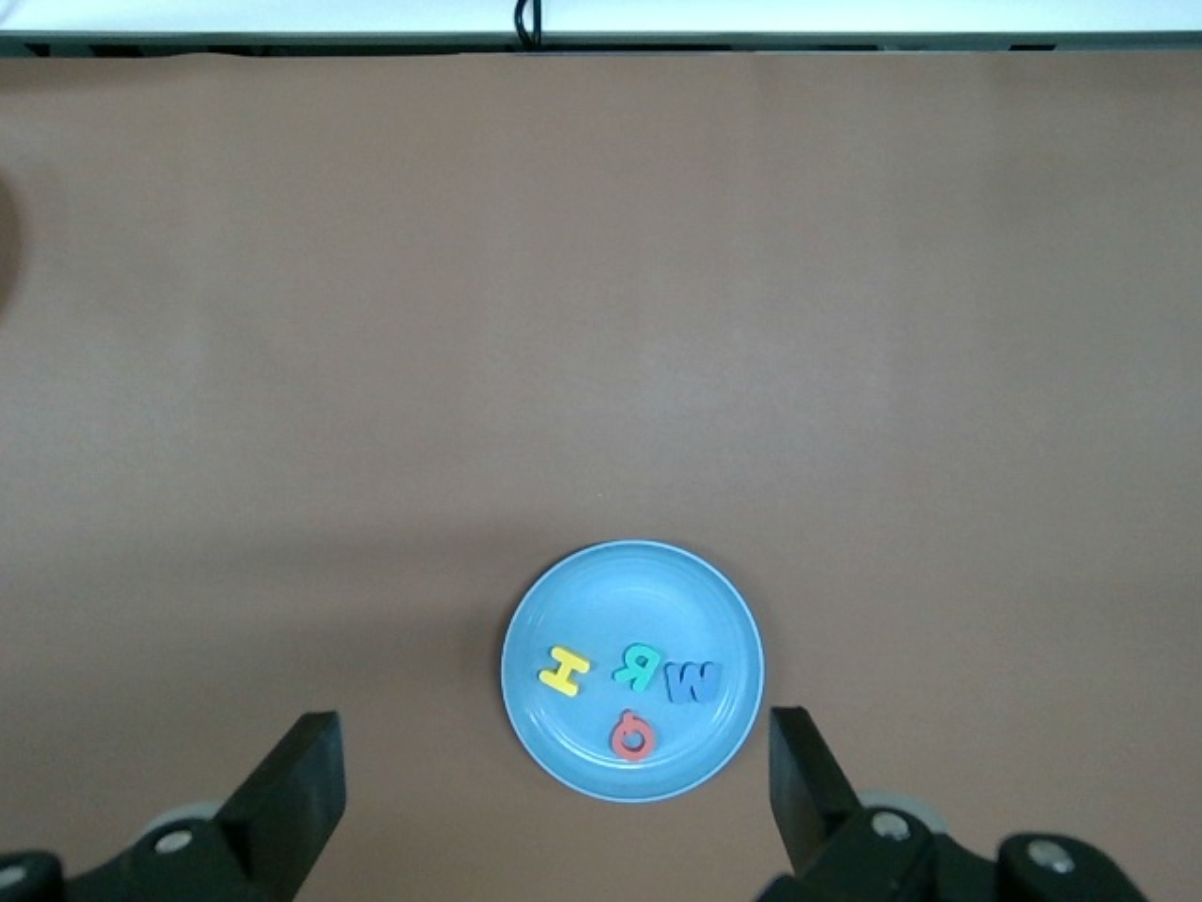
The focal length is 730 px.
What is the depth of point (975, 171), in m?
0.580
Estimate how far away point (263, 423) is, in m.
0.568
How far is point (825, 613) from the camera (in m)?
0.572
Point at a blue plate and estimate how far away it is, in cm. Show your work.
Location: (631, 658)
Endpoints: (539, 763), (724, 579)
Span in pixels = √((724 − 539)² + (763 − 579)²) = 261 px
Actual span ≈ 19.7 cm
Distance = focal length × actual span / span in pixels = 730 × 19.7 / 261 = 55.1 cm
